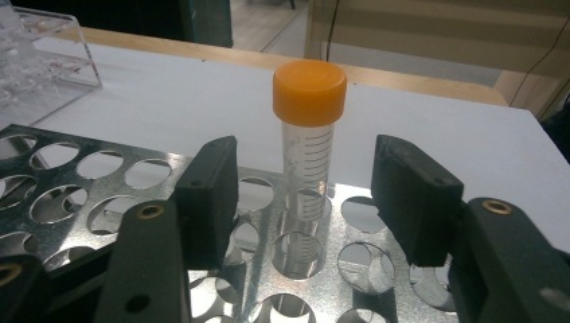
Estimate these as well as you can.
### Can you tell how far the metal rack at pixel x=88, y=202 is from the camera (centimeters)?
approx. 11.2 cm

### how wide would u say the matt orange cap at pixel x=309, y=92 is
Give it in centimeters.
approx. 2.0 cm

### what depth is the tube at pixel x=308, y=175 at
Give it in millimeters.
approx. 97 mm

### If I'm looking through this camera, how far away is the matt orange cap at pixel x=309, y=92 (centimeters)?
approx. 7.5 cm

